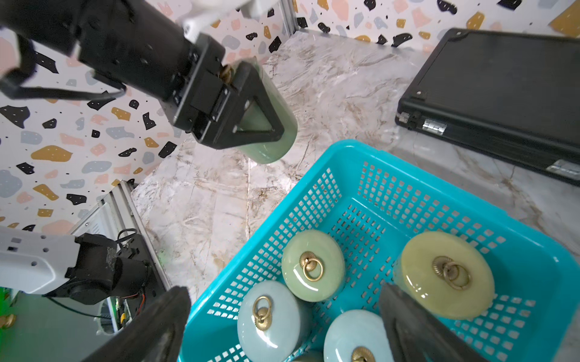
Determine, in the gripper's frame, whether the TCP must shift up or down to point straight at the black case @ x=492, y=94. up
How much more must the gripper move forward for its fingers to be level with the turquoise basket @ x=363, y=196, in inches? 9.2in
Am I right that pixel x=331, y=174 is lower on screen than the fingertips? no
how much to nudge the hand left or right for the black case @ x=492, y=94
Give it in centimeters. right by 31.6cm
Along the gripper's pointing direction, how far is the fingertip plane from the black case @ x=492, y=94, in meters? 0.275m
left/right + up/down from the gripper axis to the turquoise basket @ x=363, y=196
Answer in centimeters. right by 12.9cm, then down by 8.9cm
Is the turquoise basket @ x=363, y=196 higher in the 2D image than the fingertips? yes
